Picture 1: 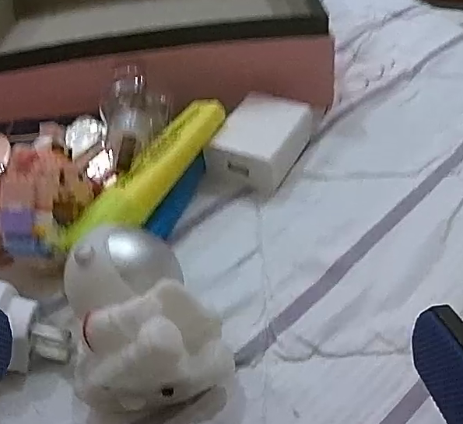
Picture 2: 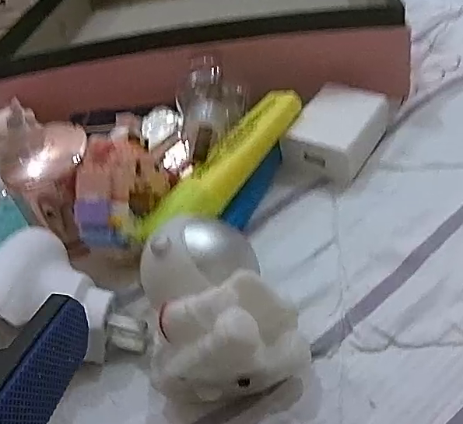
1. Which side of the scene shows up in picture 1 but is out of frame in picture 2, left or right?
right
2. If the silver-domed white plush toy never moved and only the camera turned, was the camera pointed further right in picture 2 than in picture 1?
no
